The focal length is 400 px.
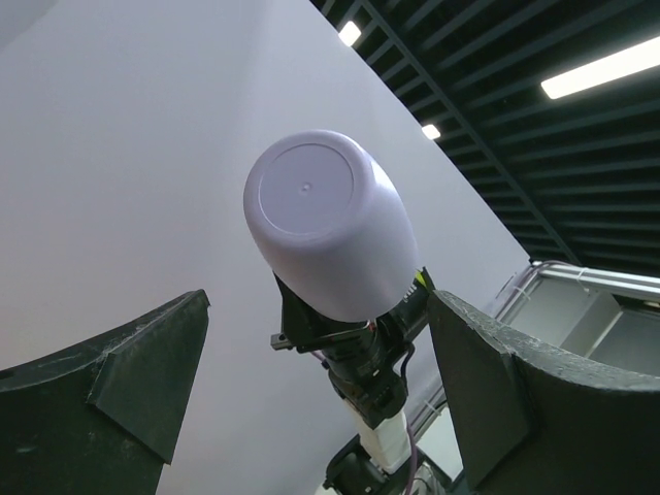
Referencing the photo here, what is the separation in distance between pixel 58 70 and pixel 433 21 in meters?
2.09

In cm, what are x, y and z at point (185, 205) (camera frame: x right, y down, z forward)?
(-27.0, -8.7, 73.6)

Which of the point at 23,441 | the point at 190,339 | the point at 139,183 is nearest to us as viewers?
the point at 23,441

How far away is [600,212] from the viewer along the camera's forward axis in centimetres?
259.0

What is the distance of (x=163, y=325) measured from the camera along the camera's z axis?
4.45 inches

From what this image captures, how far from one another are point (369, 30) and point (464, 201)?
224.0 centimetres

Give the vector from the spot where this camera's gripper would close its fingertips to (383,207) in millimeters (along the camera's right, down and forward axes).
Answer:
(26, -35, 14)

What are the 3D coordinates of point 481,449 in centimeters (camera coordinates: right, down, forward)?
(3.7, 4.9, 9.9)

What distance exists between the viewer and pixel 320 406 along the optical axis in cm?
84.2

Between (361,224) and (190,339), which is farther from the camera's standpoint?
(361,224)

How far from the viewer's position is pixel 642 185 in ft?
7.00

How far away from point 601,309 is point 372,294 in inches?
150.42

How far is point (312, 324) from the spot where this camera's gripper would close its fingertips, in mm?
131

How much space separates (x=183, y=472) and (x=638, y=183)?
2.52 m

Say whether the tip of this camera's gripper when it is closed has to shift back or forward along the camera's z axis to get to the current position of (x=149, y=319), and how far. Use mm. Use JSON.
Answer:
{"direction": "back", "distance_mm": 38}

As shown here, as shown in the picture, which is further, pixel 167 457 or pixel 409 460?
pixel 409 460

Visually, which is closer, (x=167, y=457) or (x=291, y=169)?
(x=167, y=457)

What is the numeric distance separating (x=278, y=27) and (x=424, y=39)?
1947 mm

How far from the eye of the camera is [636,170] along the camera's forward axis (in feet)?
7.12

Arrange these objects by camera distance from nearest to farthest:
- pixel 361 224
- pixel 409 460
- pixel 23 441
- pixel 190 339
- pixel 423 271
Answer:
pixel 23 441 < pixel 190 339 < pixel 361 224 < pixel 423 271 < pixel 409 460

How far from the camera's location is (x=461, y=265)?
2.898 feet

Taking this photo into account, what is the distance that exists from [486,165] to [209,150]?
8.525ft

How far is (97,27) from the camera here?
2.204 ft

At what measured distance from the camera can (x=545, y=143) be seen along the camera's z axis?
2404 millimetres

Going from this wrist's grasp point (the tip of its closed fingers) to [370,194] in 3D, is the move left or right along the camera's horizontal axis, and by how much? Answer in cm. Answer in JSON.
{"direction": "right", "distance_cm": 2.0}

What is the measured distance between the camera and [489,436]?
0.09m

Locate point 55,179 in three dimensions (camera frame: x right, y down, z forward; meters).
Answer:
(-0.478, -0.126, 0.687)
